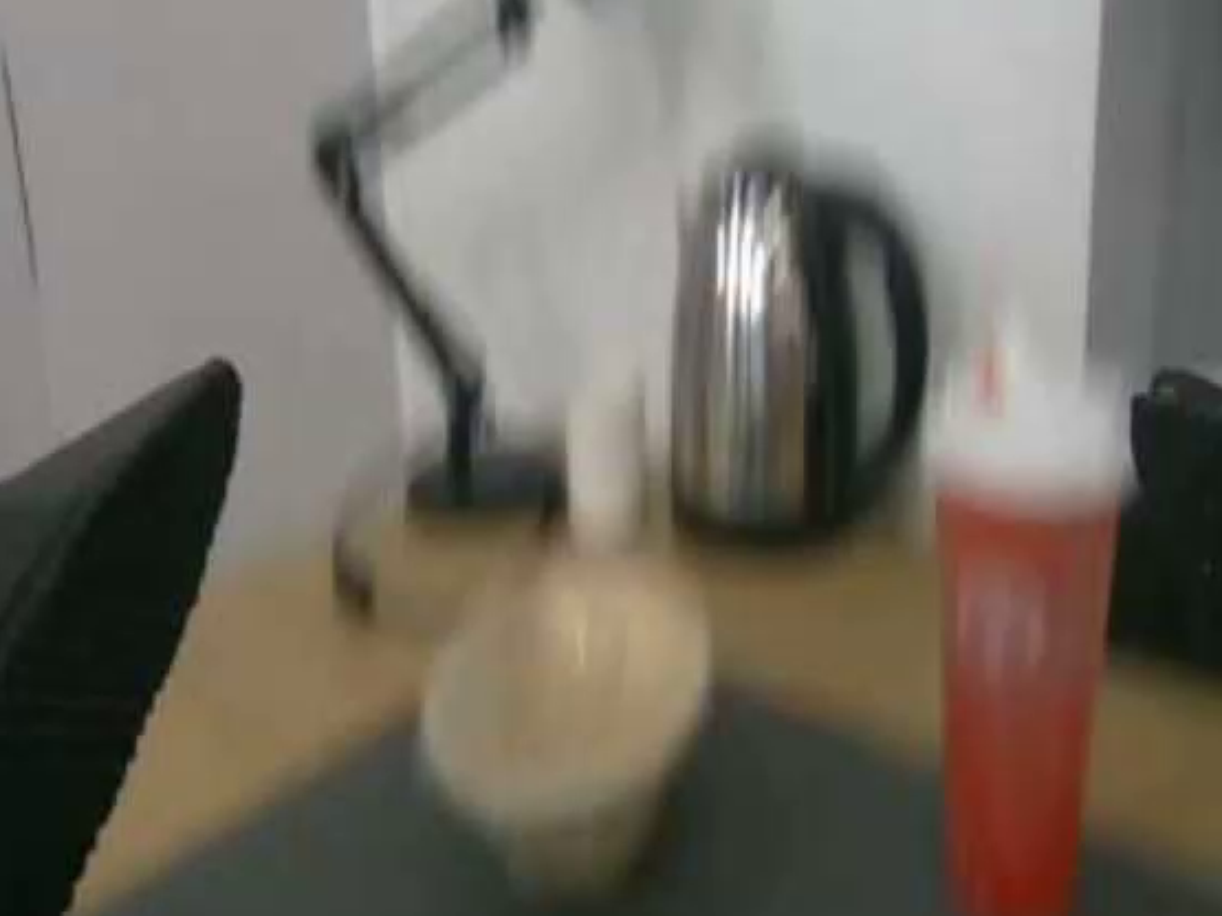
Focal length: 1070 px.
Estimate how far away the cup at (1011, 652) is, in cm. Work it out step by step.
True size: about 6.7 cm
Edges: (943, 652), (1104, 652)
Apparent size = 1104 - 943 = 161 px
Distance = focal length * true size / apparent size = 1070 * 6.7 / 161 = 44.5 cm
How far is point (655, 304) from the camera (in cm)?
106.9
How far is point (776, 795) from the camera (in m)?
0.596
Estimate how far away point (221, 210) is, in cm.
121.9
